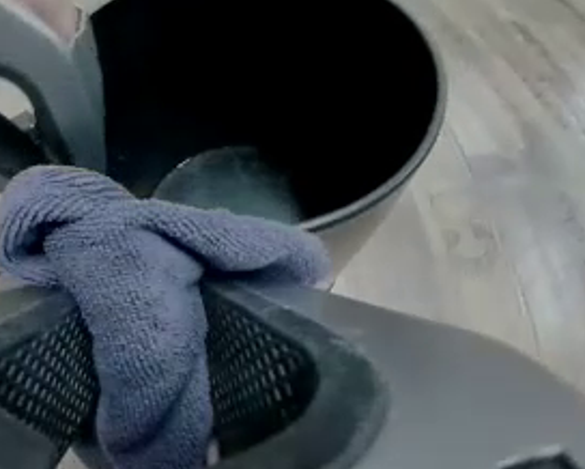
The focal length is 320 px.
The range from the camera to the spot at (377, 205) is 0.132 m.
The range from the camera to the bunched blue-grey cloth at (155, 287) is 0.082 m.
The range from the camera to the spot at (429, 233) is 0.396 m.
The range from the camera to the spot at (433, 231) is 0.397 m.
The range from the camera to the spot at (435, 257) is 0.386 m.
